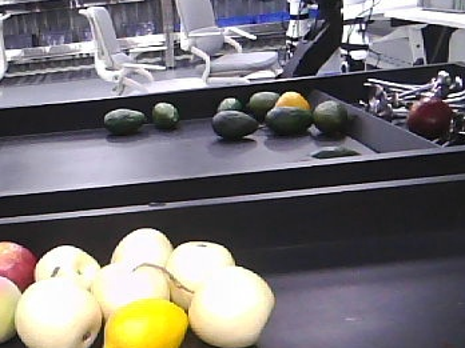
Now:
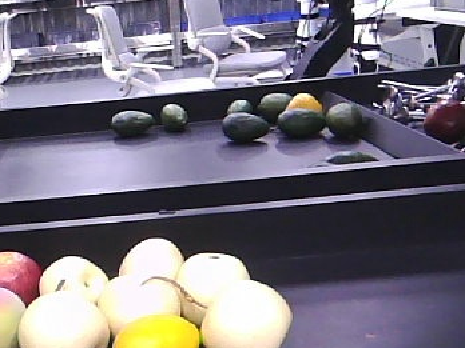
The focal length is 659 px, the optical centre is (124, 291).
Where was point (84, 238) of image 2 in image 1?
[77, 228]
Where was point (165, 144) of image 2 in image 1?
[156, 141]
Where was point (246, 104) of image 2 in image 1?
[236, 102]
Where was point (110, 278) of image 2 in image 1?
[102, 265]
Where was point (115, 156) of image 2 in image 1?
[108, 152]
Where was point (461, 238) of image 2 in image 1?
[439, 228]
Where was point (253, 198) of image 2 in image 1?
[240, 191]
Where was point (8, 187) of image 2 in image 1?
[4, 182]
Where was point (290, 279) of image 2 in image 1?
[276, 267]
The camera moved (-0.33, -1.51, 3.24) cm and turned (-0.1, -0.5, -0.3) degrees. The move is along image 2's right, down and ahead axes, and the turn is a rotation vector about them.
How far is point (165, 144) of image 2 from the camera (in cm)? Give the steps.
In image 1: (156, 141)
Lens distortion: small
Corrected for the turn = (156, 141) rotated by (0.1, 0.5, 0.3) degrees = (163, 140)
Shift in y = 140 - 144 = -4 px, too small to triangulate
Estimated depth ≈ 142.5 cm
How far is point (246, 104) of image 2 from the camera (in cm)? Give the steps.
In image 1: (236, 102)
Lens distortion: small
Corrected for the turn = (236, 102) rotated by (0.1, 0.5, 0.3) degrees = (243, 101)
Shift in x = 243 - 246 = -3 px, too small to triangulate
Estimated depth ≈ 150.2 cm
